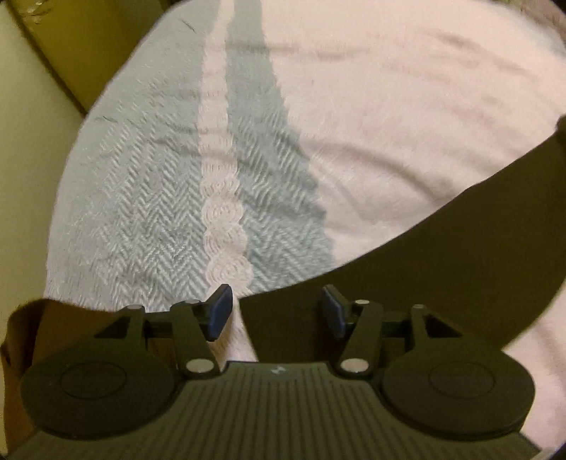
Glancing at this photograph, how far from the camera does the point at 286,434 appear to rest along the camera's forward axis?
4.3 cm

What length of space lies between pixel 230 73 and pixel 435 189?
280mm

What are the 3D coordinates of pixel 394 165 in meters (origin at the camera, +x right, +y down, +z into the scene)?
(0.098, -0.062, 0.211)

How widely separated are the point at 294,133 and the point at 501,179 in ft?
0.689

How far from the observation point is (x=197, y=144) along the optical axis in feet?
0.831

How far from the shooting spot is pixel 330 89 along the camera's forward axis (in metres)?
0.256

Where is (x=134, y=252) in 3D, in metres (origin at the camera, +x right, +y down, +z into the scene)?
(-0.135, 0.014, 0.218)

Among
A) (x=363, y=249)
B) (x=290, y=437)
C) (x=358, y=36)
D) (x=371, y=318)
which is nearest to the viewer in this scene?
(x=290, y=437)

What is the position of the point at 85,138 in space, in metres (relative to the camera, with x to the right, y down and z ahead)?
(-0.307, -0.154, 0.311)

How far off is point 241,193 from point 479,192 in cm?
21.4

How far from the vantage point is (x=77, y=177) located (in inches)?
11.00

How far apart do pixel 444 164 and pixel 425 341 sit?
0.197 metres

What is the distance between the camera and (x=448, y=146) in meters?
0.211

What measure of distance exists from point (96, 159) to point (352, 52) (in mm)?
363

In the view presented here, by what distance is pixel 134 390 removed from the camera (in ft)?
0.160

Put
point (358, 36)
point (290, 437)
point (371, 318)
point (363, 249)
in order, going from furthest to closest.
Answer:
point (358, 36) > point (363, 249) > point (371, 318) > point (290, 437)

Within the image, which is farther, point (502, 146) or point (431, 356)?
point (502, 146)

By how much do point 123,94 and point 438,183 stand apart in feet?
1.462

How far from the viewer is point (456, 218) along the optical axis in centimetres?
18.2

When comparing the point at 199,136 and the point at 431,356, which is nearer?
the point at 431,356

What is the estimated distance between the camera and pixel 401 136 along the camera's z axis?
0.220m

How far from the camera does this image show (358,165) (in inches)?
8.53

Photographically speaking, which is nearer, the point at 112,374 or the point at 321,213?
the point at 112,374
